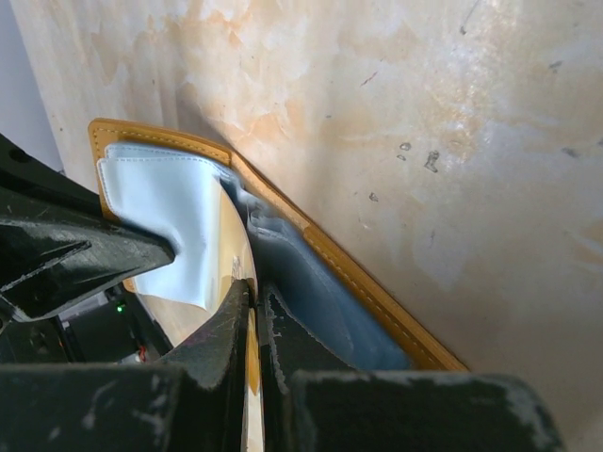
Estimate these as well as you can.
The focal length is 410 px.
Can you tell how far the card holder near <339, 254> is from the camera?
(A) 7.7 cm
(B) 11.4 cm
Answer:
(B)
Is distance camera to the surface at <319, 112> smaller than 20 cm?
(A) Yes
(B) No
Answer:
(A)
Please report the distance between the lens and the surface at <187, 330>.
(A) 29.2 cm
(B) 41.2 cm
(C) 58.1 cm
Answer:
(A)
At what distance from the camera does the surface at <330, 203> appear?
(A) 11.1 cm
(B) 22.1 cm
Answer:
(A)
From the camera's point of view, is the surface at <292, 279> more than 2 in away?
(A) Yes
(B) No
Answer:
(A)
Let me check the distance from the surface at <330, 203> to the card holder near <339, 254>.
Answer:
1.4 cm
